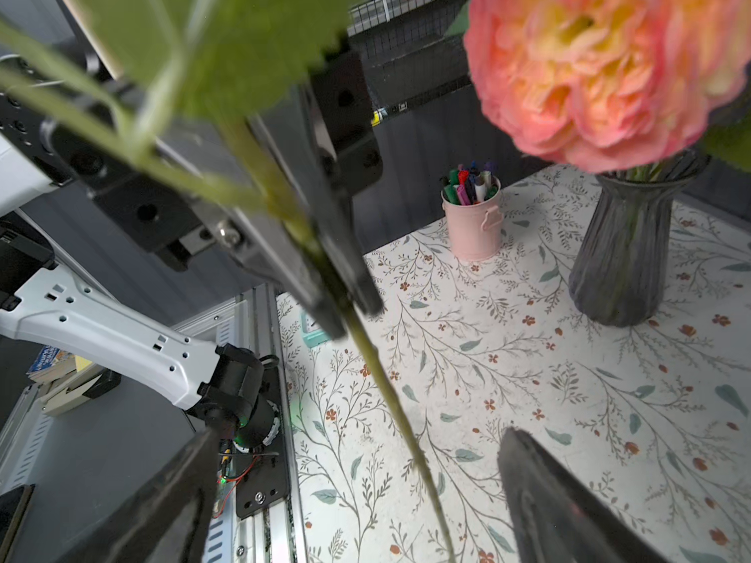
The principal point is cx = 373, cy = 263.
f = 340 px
**hey, could you tell me where the vase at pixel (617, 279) is compared to the gripper's fingertips? i'd like x, y, z in centimetres, with the camera's axes being x right, y down, z forward.**
30.4, -2.6, 31.0

**Output the position of the pink flower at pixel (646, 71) minus the position of the fingertips, along camera axes x right, y down, z forward, in centimetres.**
6.6, -9.2, -1.6

